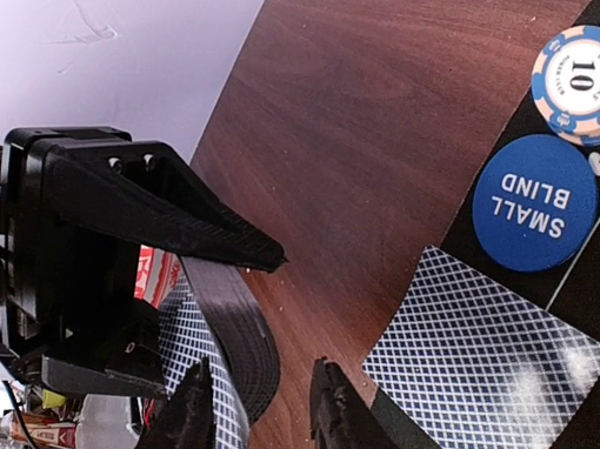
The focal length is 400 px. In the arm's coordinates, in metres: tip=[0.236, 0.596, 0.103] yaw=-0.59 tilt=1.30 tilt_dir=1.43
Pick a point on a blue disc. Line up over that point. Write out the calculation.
Blue disc: pixel (535, 194)
Where the gripper would land: (432, 377)
Offset right in the image ≈ 0.058 m
Offset up in the image ≈ 0.048 m
Image right, in the arm's axes = (cos(yaw), sin(yaw)) = (cos(-0.59), sin(-0.59)) = (0.831, -0.556)
Image up, in the arm's axes = (-sin(yaw), cos(yaw)) = (0.556, 0.831)
Move = offset right × image right + offset up × image up = 0.058 × (0.831, -0.556) + 0.048 × (0.556, 0.831) = (0.075, 0.008) m
Goal = tip + move = (0.236, 0.596) + (0.075, 0.008) = (0.311, 0.604) m
Length of the move = √(0.075² + 0.008²) = 0.075 m
Lined up to begin with (within 0.02 m)? 0.075 ≥ 0.02, so no
